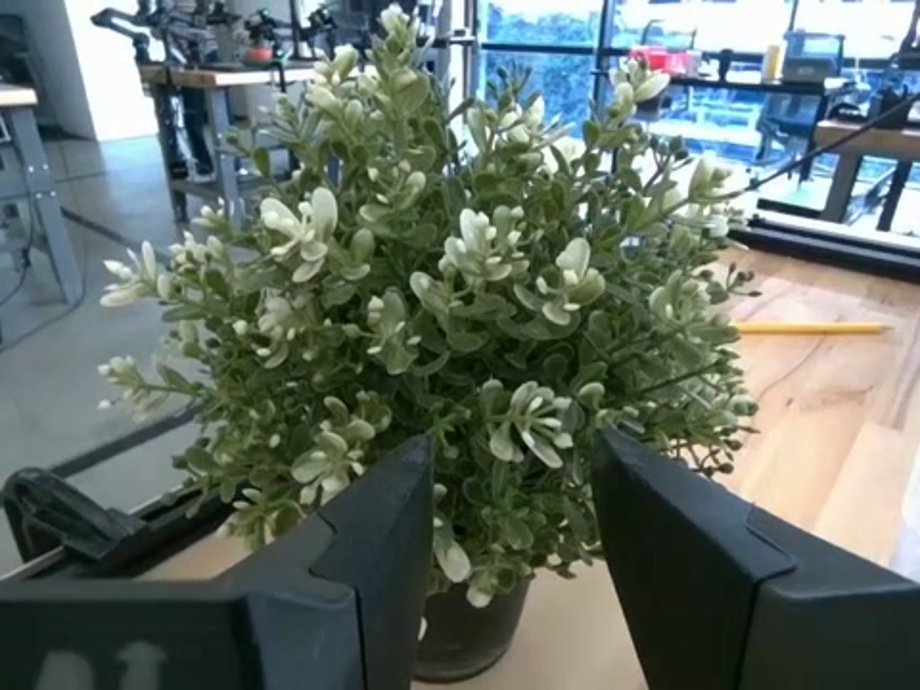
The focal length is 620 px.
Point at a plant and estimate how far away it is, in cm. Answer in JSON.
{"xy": [466, 296], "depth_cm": 14.6}
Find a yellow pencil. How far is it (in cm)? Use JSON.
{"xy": [815, 324], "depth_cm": 53.1}
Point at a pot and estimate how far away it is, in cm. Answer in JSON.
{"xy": [470, 633], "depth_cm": 23.2}
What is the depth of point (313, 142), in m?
0.178
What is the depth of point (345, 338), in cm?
15.7
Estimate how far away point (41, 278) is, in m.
2.667
